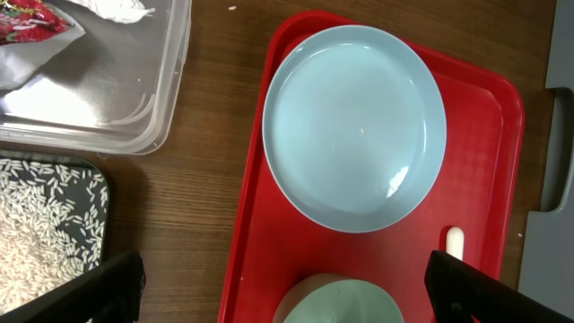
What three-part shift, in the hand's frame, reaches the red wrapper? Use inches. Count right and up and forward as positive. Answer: (-6.2, +2.9, +5.0)
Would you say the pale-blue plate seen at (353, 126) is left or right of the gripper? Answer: right
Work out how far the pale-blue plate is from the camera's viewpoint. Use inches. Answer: 10.9
